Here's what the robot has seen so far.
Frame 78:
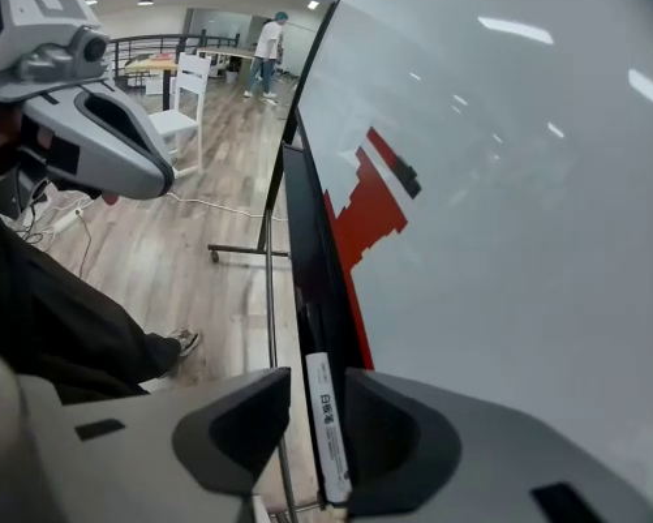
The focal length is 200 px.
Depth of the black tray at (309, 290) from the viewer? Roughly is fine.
Close to 7 in.
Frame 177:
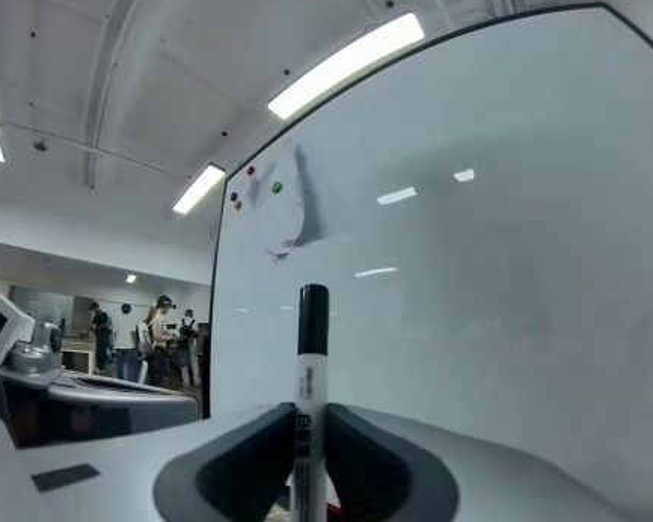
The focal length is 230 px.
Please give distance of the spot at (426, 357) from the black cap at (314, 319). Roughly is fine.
Best guess: 8 in.
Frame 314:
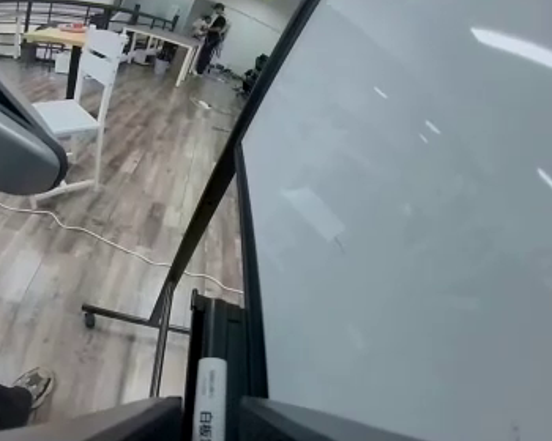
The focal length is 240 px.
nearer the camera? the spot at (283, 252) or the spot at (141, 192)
I'd say the spot at (283, 252).
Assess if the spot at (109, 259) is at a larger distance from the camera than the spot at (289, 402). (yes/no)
Yes.
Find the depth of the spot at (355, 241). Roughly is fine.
The camera is 5 in from the spot at (355, 241).
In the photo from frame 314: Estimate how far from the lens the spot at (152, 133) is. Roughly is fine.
Roughly 82 in.
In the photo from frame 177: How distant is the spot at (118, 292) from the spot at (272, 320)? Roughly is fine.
Close to 197 in.
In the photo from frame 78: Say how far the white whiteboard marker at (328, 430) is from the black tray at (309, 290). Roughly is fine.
The distance is about 4 in.
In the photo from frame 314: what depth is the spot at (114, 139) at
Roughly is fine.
Estimated at 67 in.
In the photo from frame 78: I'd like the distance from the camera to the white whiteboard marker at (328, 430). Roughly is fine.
4 in or so.
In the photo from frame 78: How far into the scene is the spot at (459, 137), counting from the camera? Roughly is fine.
Estimated at 3 in.
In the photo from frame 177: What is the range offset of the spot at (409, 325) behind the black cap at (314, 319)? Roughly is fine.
By about 7 in.
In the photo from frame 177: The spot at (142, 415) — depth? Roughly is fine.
Somewhere near 4 in.
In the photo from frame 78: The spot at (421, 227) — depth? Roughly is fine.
About 4 in.
